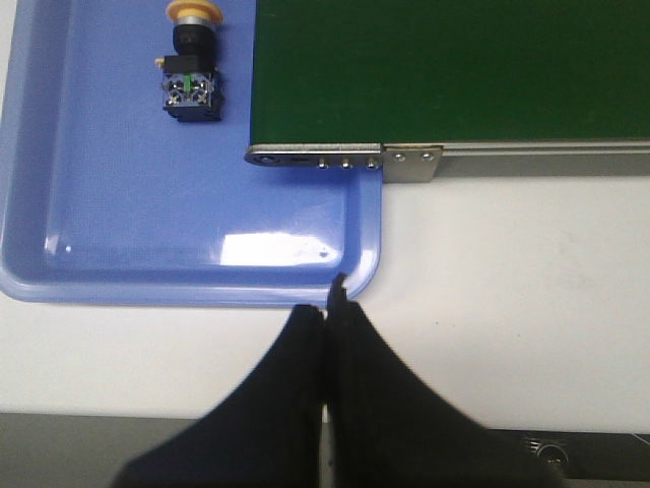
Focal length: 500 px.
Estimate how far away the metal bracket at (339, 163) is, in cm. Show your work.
Physical span ~ 11.0 cm
Opposite edges: (252, 163), (438, 163)
Apparent span = 438 - 252 = 186 px
Depth = focal length * physical span / apparent span = 500 * 11.0 / 186 = 29.6 cm
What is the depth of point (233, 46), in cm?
36.5
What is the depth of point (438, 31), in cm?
28.9
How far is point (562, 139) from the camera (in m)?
0.272
